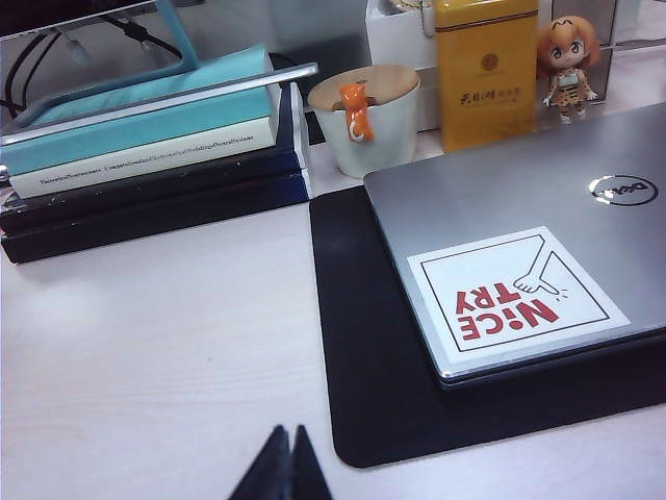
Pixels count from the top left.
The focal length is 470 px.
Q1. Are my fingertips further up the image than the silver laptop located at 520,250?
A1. No.

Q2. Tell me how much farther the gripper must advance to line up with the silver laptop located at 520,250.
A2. 0.186 m from the fingertips.

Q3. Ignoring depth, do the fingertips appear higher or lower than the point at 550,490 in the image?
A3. In the image, the fingertips appear higher than the point at 550,490.

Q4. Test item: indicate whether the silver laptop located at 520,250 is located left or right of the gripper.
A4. Right, judging by the image.

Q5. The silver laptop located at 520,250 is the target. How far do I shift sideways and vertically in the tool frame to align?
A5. The gripper should go 0.116 m right and 0.070 m down.

